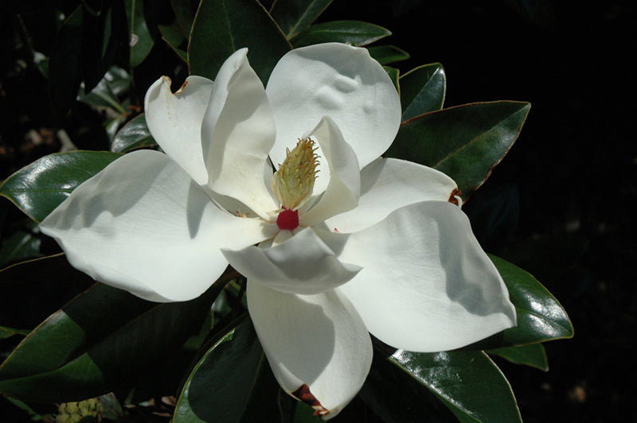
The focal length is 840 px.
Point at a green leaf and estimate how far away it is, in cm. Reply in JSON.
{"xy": [463, 139], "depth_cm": 43.0}
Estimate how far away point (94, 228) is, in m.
0.354
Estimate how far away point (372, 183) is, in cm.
40.8
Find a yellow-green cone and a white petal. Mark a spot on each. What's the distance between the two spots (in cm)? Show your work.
Yellow-green cone: pixel (295, 175), depth ≈ 40.1 cm
White petal: pixel (148, 230), depth ≈ 37.1 cm
Gap in the image plane ≈ 6.9 cm
Depth gap = 40.1 - 37.1 = 3.0 cm
Distance = √(gap in the image plane² + depth gap²) = √(6.9² + 3.0²) = 7.5 cm
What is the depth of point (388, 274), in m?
0.385
